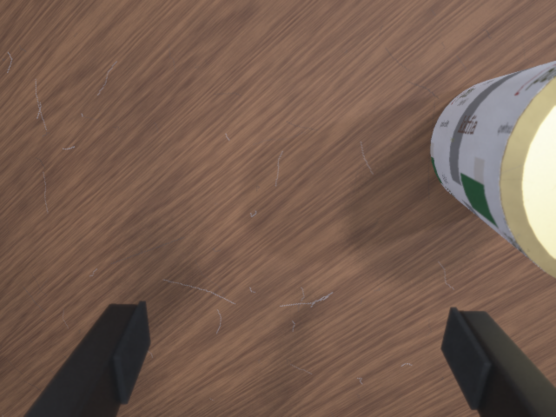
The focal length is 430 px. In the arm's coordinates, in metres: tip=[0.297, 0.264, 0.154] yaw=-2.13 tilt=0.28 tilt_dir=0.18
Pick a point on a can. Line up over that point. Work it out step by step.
Can: at (505, 157)
Going straight down, the gripper lands at: (331, 207)
Gap right in the image ≈ 0.049 m
Gap up in the image ≈ 0.040 m
Image right, in the arm's axes = (cos(yaw), sin(yaw)) = (cos(-2.13), sin(-2.13)) = (-0.531, -0.848)
Image up, in the arm's axes = (-sin(yaw), cos(yaw)) = (0.848, -0.531)
Move = gap right · image right + gap up · image up = 0.049 · (-0.531, -0.848) + 0.040 · (0.848, -0.531) = (0.008, -0.063) m
New position = tip + move = (0.297, 0.264) + (0.008, -0.063) = (0.305, 0.201) m
Length of the move = √(0.008² + (-0.063)²) = 0.064 m
Lined up before the move (within 0.02 m)? 0.064 ≥ 0.02, so no
